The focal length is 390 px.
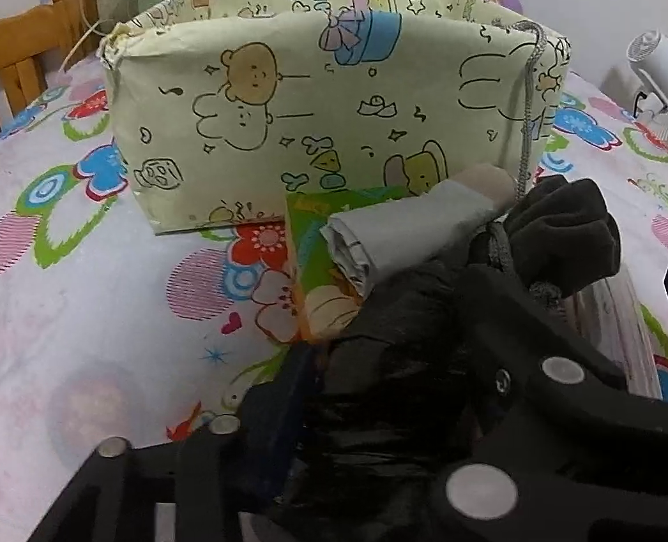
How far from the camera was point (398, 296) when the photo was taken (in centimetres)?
10.8

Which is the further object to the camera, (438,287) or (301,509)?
(438,287)

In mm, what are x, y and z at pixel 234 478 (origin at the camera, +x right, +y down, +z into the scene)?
(-21, 40, 68)

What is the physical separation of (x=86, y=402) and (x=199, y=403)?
4.9cm

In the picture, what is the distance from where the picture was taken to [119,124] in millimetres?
130

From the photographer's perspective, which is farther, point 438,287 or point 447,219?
point 447,219

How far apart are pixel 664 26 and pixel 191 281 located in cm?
104.2

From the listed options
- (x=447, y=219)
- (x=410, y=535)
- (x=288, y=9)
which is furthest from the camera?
(x=288, y=9)

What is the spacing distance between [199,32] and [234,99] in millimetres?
29

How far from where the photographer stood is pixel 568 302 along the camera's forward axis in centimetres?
13.0

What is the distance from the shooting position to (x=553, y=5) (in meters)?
0.526

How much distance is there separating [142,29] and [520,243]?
0.181 meters

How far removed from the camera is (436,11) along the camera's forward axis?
0.232m

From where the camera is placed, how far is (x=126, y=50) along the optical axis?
0.106 metres

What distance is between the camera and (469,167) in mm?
168

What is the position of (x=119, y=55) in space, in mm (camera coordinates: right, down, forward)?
(-77, -72, 107)

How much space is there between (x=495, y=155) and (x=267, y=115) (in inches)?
4.09

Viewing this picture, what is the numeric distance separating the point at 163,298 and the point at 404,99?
0.128 metres

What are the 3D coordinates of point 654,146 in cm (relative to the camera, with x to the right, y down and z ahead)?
(30.8, -11.9, 27.3)

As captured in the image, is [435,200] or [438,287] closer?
[438,287]

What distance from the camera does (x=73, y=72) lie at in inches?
15.67

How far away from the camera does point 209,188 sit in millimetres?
160

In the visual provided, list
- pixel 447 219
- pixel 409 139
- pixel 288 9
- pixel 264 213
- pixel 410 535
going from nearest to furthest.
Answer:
pixel 410 535 → pixel 447 219 → pixel 409 139 → pixel 264 213 → pixel 288 9
